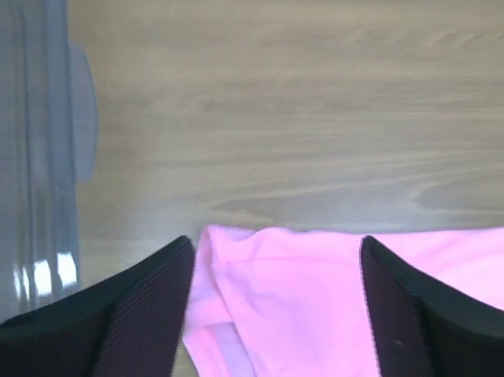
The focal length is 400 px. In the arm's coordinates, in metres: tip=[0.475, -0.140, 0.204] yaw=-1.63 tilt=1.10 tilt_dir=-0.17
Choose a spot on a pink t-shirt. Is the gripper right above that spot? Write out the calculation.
Pink t-shirt: at (279, 340)
Spot straight below the gripper: (236, 260)
Gap right in the image ≈ 0.036 m
Gap up in the image ≈ -0.066 m
Image right, in the arm's axes = (cos(yaw), sin(yaw)) = (cos(-1.63), sin(-1.63)) = (-0.059, -0.998)
Image up, in the arm's axes = (-sin(yaw), cos(yaw)) = (0.998, -0.059)
Move = gap right * image right + gap up * image up = 0.036 * (-0.059, -0.998) + (-0.066) * (0.998, -0.059) = (-0.068, -0.032) m
Target = tip + move = (0.475, -0.140) + (-0.068, -0.032) = (0.407, -0.172) m
Distance to move = sqrt((-0.068)^2 + (-0.032)^2) = 0.075 m
Lined up (within 0.02 m)? 0.075 >= 0.02, so no
